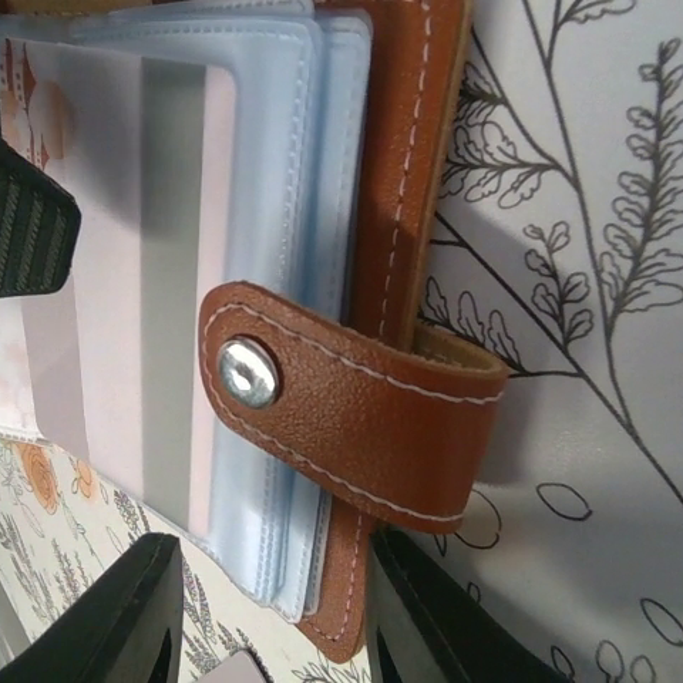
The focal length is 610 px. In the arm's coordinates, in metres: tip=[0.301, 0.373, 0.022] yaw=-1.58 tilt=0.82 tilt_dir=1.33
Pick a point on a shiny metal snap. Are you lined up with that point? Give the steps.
Shiny metal snap: at (246, 366)
Where the gripper would land, going straight down: (304, 550)
Gap right in the picture ~ 0.004 m
Gap up in the picture ~ 0.035 m
Picture right, in the arm's axes = (cos(yaw), sin(yaw)) = (cos(-1.58), sin(-1.58)) = (-0.009, -1.000)
Picture up, in the arm's axes = (-sin(yaw), cos(yaw)) = (1.000, -0.009)
Move = gap right * picture right + gap up * picture up = 0.004 * (-0.009, -1.000) + 0.035 * (1.000, -0.009) = (0.035, -0.004) m
Target = tip + move = (0.301, 0.373) + (0.035, -0.004) = (0.336, 0.369) m
Distance to move = sqrt(0.035**2 + (-0.004)**2) = 0.035 m
Lined up (within 0.02 m)? 0.035 >= 0.02, so no
